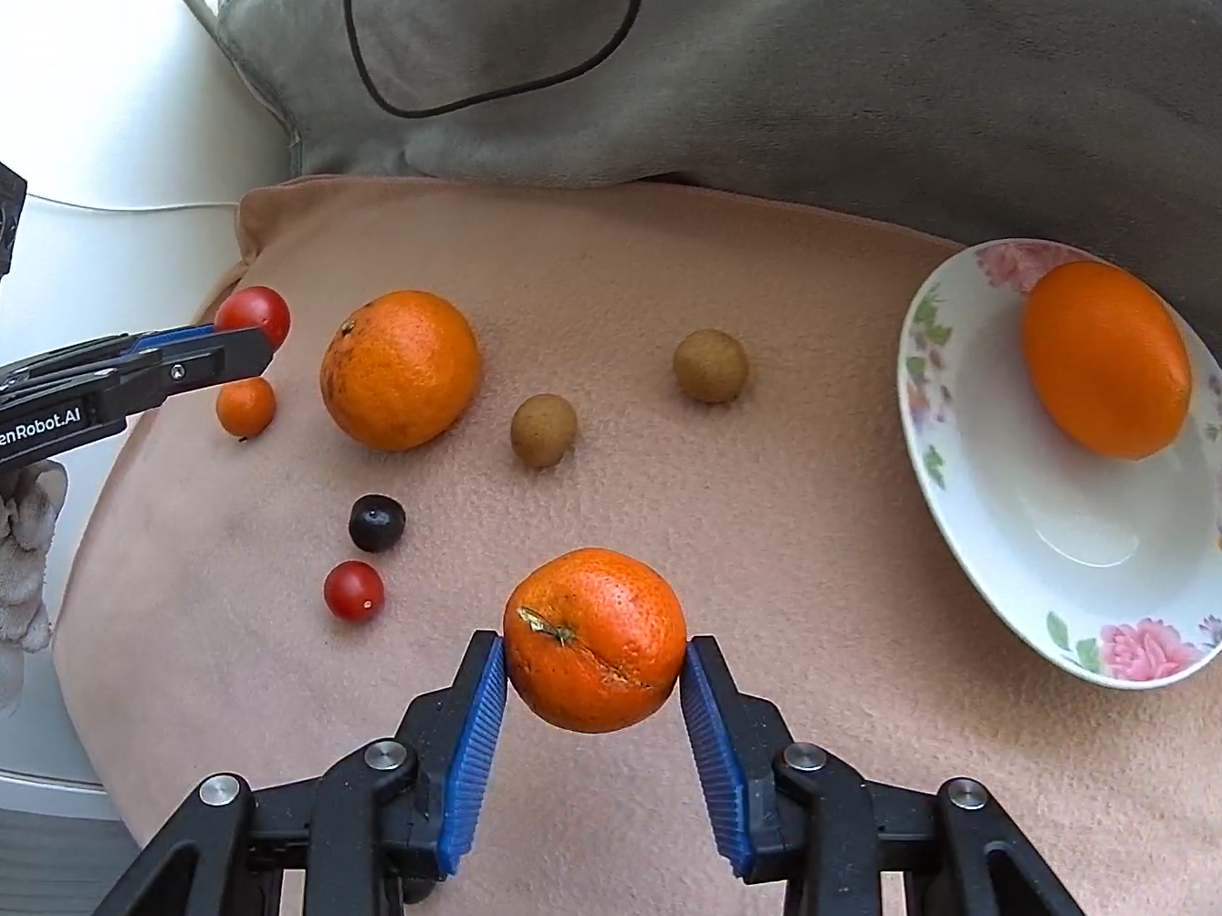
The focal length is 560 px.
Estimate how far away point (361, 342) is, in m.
0.203
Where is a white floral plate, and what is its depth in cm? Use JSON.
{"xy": [1007, 484], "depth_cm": 15.5}
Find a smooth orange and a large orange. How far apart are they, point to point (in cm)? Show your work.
Smooth orange: at (403, 365), depth ≈ 20.3 cm
Large orange: at (591, 624), depth ≈ 10.6 cm
Gap across the image ≈ 10.4 cm
Depth gap = 20.3 - 10.6 = 9.7 cm
Distance = √(gap across the image² + depth gap²) = √(10.4² + 9.7²) = 14.2 cm
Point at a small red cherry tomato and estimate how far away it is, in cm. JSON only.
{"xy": [353, 587], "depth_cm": 20.2}
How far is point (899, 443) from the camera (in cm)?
17.9
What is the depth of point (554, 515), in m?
0.208
